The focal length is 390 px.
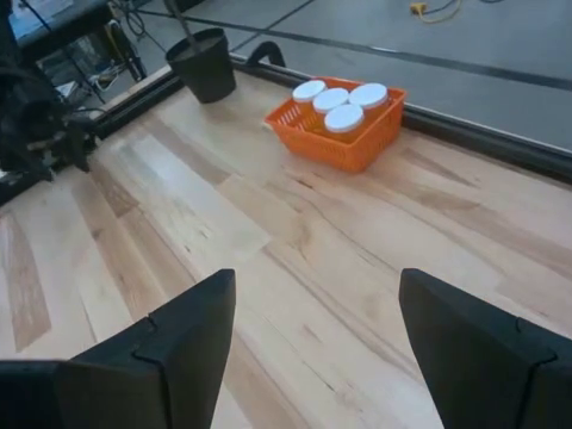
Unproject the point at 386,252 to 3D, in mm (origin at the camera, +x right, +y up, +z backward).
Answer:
(98, -37, -380)

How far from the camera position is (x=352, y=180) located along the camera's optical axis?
0.465 meters

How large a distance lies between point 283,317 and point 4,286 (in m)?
0.440

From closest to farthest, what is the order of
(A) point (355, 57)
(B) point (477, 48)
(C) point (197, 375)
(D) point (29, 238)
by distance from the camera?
1. (C) point (197, 375)
2. (D) point (29, 238)
3. (B) point (477, 48)
4. (A) point (355, 57)

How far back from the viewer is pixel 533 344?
2.48 inches

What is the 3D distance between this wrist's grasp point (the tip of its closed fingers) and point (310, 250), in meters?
0.303

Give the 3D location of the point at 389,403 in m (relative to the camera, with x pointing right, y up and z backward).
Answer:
(0.077, -0.141, -0.287)

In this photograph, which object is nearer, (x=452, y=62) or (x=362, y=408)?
(x=362, y=408)

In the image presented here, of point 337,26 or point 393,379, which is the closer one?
point 393,379

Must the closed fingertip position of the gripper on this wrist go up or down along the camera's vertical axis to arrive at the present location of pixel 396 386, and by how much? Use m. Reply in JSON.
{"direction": "down", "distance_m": 0.112}

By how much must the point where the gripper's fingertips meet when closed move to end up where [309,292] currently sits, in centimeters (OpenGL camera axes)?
(1.3, -5.7, -26.7)

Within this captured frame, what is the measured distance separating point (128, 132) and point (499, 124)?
152.8 cm

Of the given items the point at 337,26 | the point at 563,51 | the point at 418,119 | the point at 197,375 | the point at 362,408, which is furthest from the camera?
the point at 337,26

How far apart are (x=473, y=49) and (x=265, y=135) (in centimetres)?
200.9

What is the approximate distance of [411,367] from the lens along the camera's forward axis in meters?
0.299

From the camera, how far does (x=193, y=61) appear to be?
0.659 meters

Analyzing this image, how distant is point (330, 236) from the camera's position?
41.6 cm

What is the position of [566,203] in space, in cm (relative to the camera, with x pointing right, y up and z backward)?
(25.5, 1.0, -35.2)

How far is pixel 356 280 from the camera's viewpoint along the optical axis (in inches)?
14.50

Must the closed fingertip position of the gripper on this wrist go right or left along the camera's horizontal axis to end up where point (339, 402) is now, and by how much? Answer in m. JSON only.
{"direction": "right", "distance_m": 0.032}

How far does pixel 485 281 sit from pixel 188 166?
1.455 feet

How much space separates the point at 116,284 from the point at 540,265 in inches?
17.67

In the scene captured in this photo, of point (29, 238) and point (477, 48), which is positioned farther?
point (477, 48)

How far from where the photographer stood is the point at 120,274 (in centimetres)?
48.3

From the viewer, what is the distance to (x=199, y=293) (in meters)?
0.087

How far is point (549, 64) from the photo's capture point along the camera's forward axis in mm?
1821

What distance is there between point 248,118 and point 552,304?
496mm
